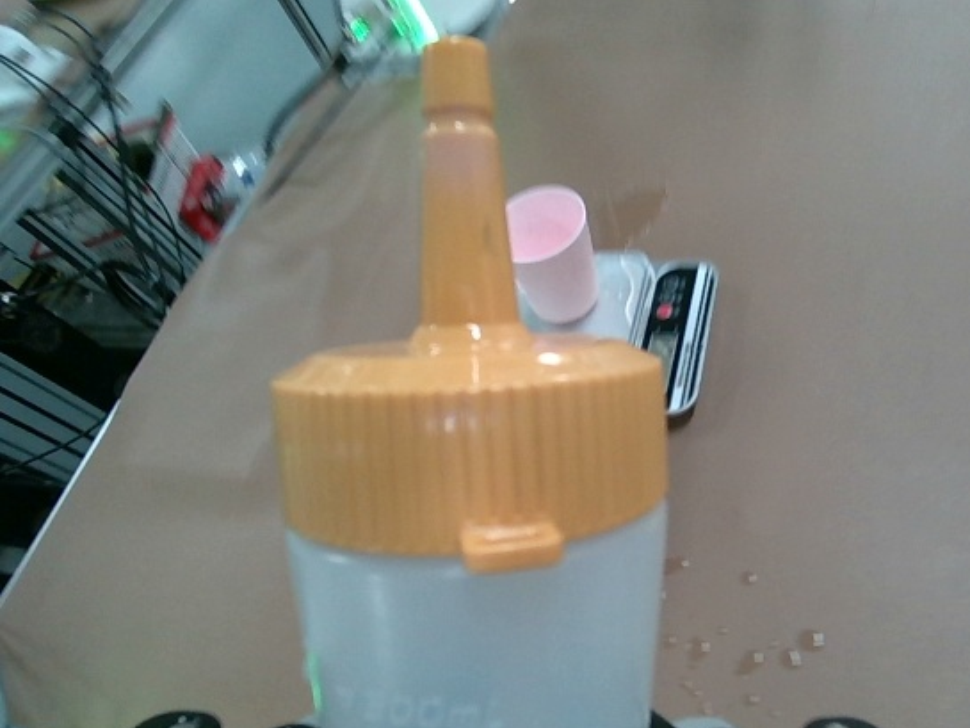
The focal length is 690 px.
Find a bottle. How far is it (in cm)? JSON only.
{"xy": [472, 465], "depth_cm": 7.4}
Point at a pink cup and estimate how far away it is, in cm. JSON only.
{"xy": [552, 246], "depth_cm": 49.1}
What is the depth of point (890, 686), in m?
0.403
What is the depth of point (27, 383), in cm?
128.6
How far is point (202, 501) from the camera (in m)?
0.630
